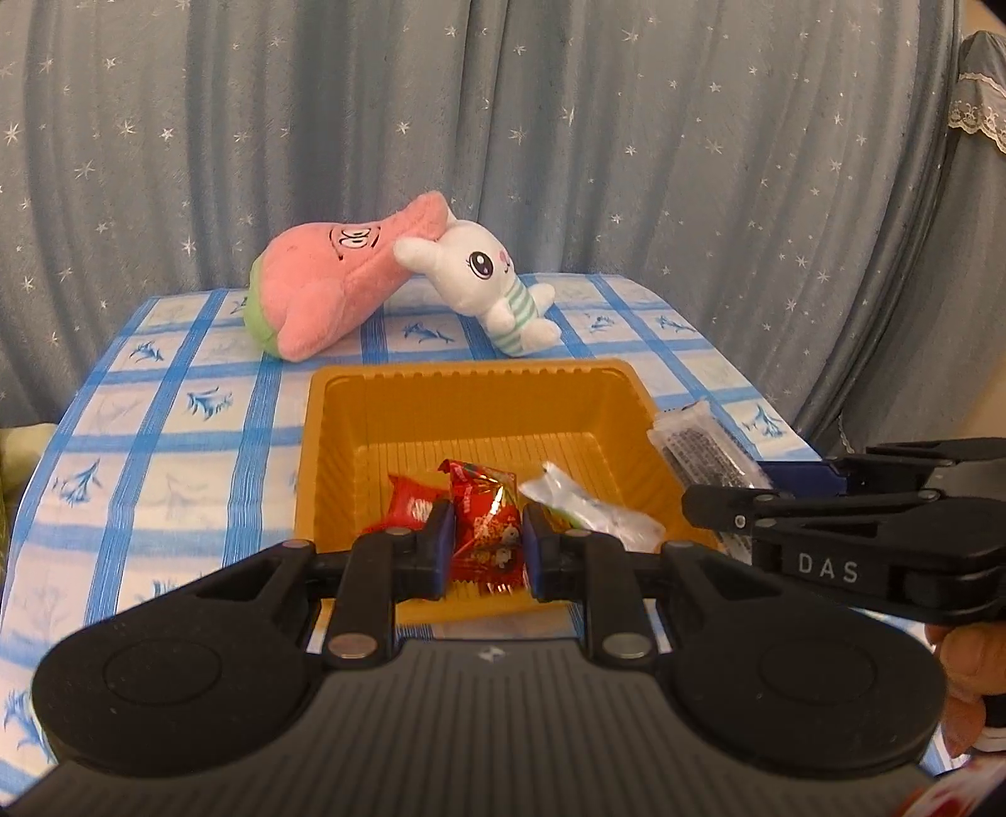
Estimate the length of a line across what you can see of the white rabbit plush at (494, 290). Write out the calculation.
Real size ≈ 16.0 cm
Edge pixels: (436, 241), (557, 344)
Size in pixels = √((557 − 436)² + (344 − 241)²) = 159 px
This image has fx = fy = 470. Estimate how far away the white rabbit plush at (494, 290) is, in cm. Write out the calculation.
Distance = focal length × real size ÷ size in pixels = 470 × 16.0 ÷ 159 = 47.3 cm
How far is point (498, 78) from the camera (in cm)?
56.1
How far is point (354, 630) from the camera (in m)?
0.063
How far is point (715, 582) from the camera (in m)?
0.081
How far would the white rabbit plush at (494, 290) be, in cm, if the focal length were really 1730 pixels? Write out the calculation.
Distance = focal length × real size ÷ size in pixels = 1730 × 16.0 ÷ 159 = 174.1 cm
